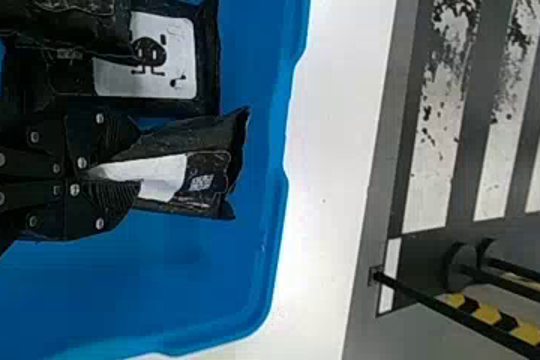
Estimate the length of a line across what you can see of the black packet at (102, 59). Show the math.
Physical span ≈ 12.9 cm
Opposite edges: (5, 59), (218, 59)
Span in the image = 218 − 5 = 213 px
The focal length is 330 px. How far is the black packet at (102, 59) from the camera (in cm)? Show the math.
Distance = focal length × physical span / span in the image = 330 × 12.9 / 213 = 20.0 cm
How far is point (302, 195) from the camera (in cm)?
33.2
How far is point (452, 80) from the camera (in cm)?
170.2
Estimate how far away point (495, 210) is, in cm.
219.8
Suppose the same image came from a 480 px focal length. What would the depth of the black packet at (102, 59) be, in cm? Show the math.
Distance = focal length × physical span / span in the image = 480 × 12.9 / 213 = 29.1 cm
